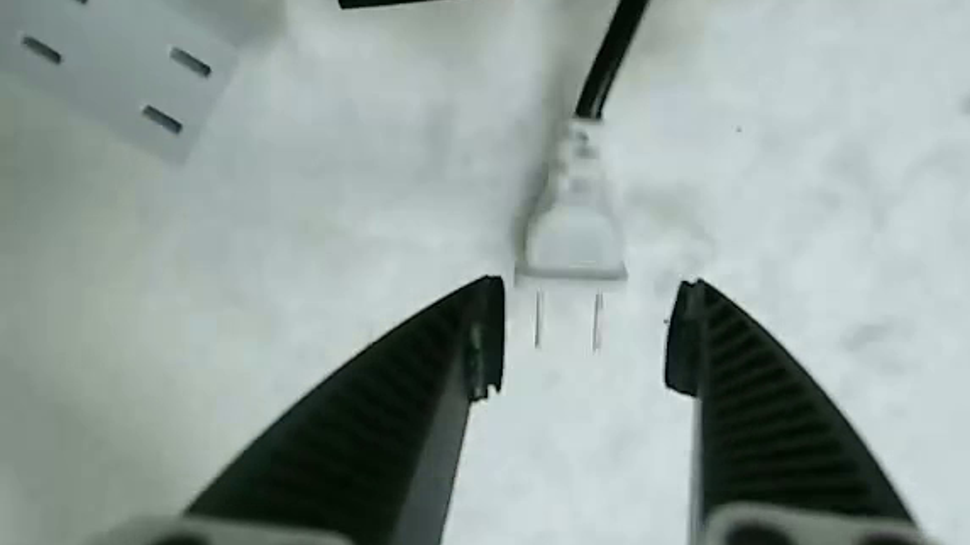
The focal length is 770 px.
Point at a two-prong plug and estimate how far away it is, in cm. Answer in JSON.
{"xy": [574, 229], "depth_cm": 15.5}
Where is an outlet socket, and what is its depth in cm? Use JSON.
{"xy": [107, 38], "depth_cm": 14.5}
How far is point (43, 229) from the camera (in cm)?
15.9
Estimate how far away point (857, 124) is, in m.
0.156
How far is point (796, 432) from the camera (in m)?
0.094
